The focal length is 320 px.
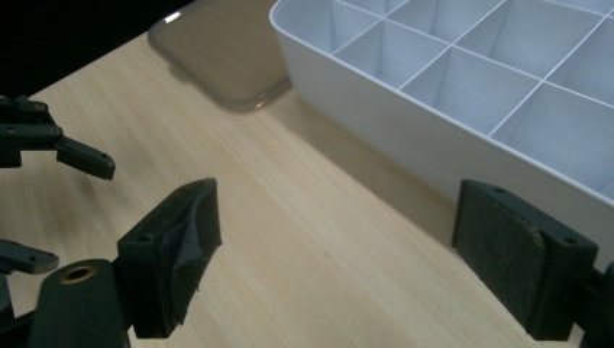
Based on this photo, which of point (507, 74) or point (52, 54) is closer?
point (507, 74)

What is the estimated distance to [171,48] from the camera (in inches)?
14.69

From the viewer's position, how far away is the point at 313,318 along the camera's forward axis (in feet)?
0.617

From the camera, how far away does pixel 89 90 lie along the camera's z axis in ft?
1.169

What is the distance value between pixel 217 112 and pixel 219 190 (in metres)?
0.089

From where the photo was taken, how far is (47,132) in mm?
222

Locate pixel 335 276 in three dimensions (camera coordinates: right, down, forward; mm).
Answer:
(18, 65, 199)

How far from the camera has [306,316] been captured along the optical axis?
18.9cm

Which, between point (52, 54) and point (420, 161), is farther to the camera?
point (52, 54)

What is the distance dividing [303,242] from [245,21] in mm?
292

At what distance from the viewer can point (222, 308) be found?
0.658 feet

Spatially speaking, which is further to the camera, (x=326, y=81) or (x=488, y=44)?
(x=488, y=44)

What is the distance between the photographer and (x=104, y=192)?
10.64 inches

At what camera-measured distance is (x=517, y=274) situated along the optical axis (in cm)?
7.2

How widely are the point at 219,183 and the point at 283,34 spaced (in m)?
0.124

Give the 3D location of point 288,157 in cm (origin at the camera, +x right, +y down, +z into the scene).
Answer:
(-1.4, -1.3, 25.7)

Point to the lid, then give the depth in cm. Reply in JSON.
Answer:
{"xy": [223, 50], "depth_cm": 35.3}

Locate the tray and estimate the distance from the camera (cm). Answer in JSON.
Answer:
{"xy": [404, 142], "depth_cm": 19.8}

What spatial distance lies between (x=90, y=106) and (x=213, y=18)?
0.586ft
